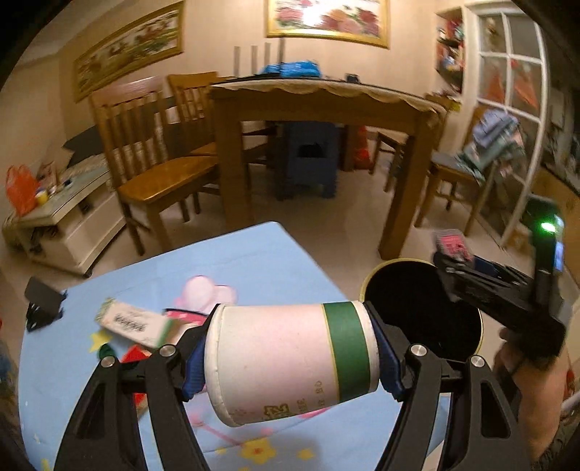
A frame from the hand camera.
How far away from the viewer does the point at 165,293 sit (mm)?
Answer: The point at 165,293 sits about 293 millimetres away.
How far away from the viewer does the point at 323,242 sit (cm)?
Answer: The camera is 118.6 centimetres from the point at 323,242.
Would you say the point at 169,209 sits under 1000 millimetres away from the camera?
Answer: No.
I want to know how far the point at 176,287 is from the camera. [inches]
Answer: 11.9 inches, roughly.
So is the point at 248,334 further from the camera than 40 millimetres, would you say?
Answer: Yes.
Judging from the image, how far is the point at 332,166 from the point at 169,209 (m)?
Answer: It's about 1.200 metres.
